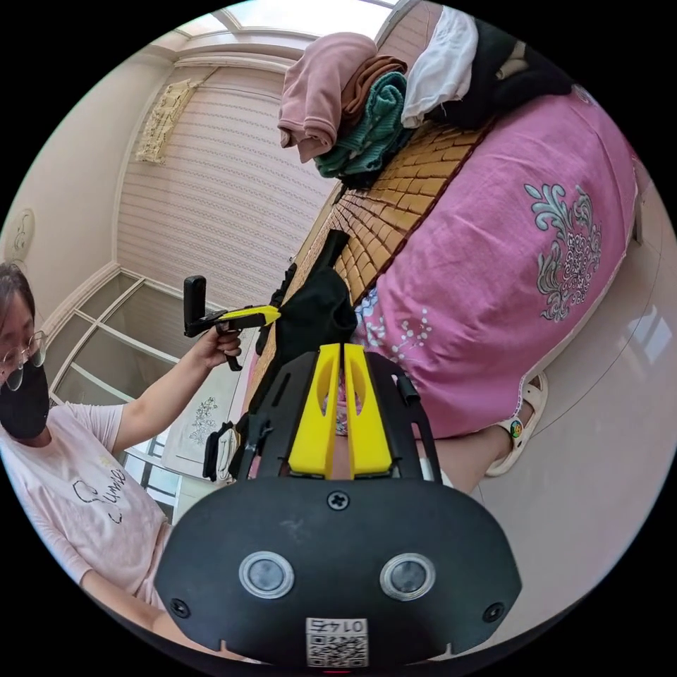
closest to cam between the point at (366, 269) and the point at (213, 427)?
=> The point at (366, 269).
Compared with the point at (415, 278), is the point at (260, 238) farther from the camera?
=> Yes.
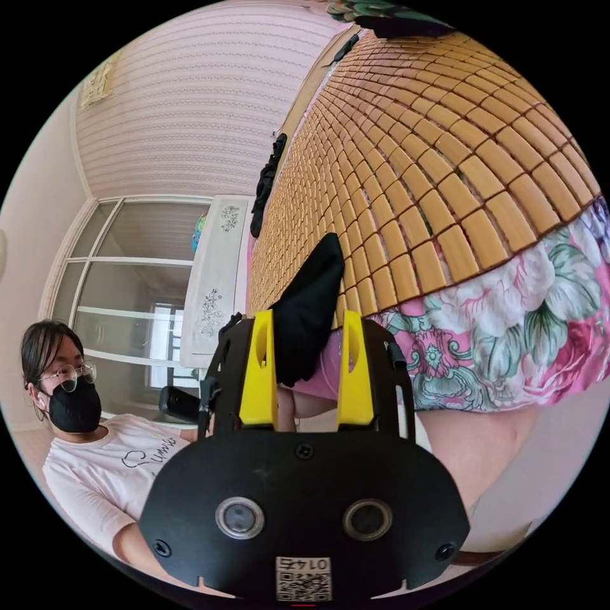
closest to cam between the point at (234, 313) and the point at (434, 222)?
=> The point at (434, 222).
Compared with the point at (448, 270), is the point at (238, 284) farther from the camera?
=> Yes.
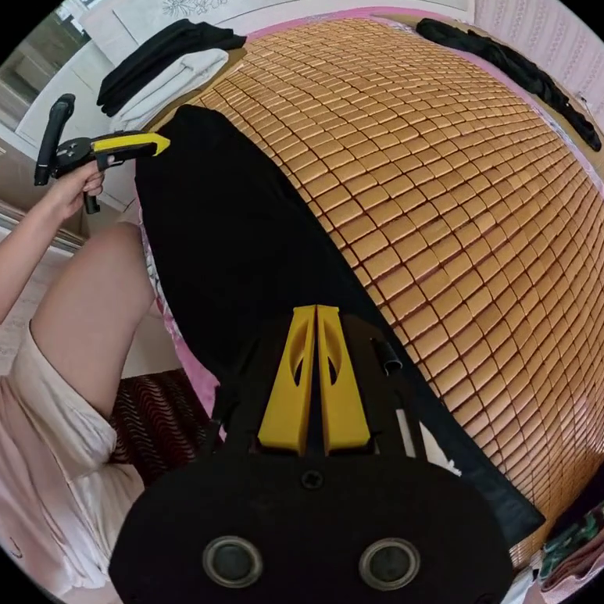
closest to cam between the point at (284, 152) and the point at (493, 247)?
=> The point at (493, 247).
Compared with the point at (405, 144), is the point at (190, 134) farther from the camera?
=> Yes.
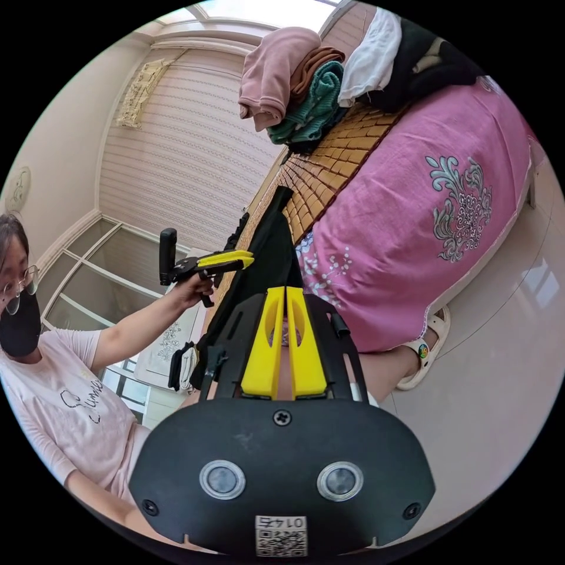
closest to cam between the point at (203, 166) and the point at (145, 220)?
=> The point at (203, 166).
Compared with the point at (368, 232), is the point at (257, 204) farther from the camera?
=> Yes.
